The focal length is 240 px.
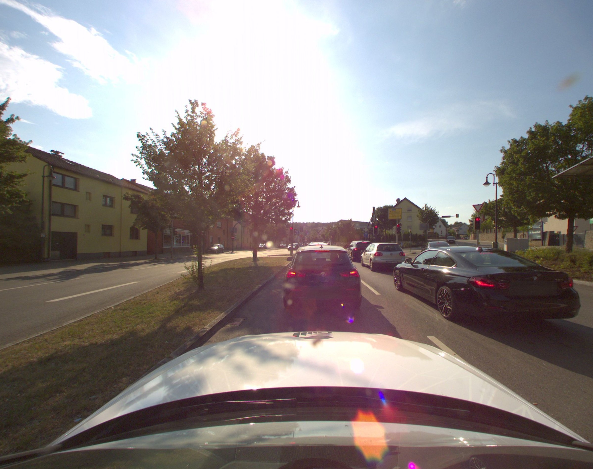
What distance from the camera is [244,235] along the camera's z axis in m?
65.2

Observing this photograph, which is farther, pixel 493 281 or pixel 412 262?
pixel 412 262

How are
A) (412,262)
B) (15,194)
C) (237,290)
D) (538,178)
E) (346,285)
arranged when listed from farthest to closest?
(15,194) → (538,178) → (237,290) → (412,262) → (346,285)

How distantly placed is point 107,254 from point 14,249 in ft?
23.6

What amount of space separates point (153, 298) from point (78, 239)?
20.6 m

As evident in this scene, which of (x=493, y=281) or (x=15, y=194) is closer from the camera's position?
(x=493, y=281)

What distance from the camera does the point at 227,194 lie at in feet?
22.1

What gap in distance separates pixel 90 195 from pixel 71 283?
15711 millimetres

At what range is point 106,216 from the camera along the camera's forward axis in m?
23.7

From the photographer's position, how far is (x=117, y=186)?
81.7ft

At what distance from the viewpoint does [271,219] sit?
1652 centimetres

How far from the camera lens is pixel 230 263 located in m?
17.1

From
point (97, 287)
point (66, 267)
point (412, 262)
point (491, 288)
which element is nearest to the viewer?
point (491, 288)

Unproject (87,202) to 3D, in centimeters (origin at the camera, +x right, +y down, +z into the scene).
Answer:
(-1778, -267, 2176)

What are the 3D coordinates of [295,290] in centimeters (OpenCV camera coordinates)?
(0, 114, 493)

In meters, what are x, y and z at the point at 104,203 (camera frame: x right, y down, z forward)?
(-17.90, -2.79, 23.74)

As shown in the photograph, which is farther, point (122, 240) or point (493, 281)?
point (122, 240)

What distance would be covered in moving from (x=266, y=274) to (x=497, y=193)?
19790mm

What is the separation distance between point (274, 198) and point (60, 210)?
1721 centimetres

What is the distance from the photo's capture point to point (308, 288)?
4.88m

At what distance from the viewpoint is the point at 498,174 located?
14492 mm

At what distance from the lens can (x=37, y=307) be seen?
626 centimetres

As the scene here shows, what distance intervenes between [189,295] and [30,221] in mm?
19861
